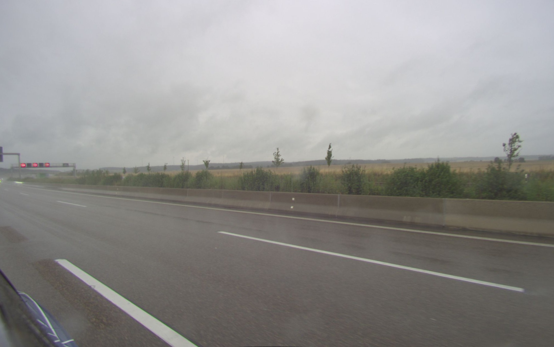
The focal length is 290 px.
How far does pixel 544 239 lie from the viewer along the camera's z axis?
22.9 ft

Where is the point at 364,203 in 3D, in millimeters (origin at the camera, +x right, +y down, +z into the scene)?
(3251, 1067, 10173)

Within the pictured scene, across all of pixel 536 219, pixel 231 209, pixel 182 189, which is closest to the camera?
pixel 536 219

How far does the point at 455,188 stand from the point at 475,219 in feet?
3.81

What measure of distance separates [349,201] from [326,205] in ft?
3.10

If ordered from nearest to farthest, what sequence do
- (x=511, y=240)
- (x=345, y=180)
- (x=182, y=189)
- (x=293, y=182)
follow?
(x=511, y=240) < (x=345, y=180) < (x=293, y=182) < (x=182, y=189)

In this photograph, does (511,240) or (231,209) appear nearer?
(511,240)

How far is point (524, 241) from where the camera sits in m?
6.40

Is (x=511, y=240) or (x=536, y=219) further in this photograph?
(x=536, y=219)

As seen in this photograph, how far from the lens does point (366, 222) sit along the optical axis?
389 inches

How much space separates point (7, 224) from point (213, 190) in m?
8.61

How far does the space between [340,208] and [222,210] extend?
525 cm

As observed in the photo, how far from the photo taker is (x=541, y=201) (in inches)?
286

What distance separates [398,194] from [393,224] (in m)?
1.06

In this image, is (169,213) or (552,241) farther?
(169,213)

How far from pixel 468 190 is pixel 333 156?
30.9 m

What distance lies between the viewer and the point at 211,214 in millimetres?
12039

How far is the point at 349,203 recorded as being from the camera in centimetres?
1059

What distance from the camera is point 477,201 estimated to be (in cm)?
808

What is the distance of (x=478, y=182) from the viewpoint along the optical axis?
875 cm

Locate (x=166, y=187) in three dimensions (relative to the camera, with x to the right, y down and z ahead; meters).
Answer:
(-7.57, 1.03, 20.56)

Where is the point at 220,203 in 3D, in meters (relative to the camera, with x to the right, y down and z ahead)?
(-2.81, 1.62, 15.48)

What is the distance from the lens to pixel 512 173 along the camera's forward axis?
803cm
